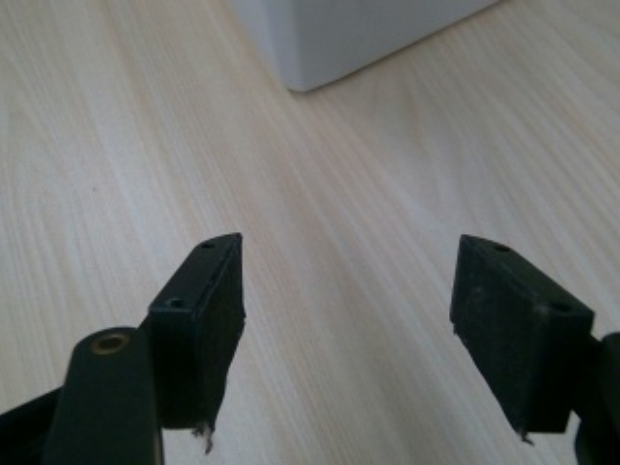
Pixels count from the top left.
Question: Which is the more faraway one, the spot at (483, 341) or the spot at (107, 320)? Reply in plain English.
Answer: Of the spot at (483, 341) and the spot at (107, 320), the camera is farther from the spot at (107, 320).

Question: I want to know how far the spot at (384, 252) is from the camera. Reply in plain English.
Answer: In this image, the depth of the spot at (384, 252) is roughly 193 millimeters.

Question: In this image, is the spot at (458, 235) over 300 millimeters away from the camera? Answer yes or no.
Answer: no

Question: Can you estimate how far the spot at (384, 252) is from the spot at (440, 202)? Reply in plain English.
Answer: The distance of the spot at (440, 202) from the spot at (384, 252) is about 36 millimeters.

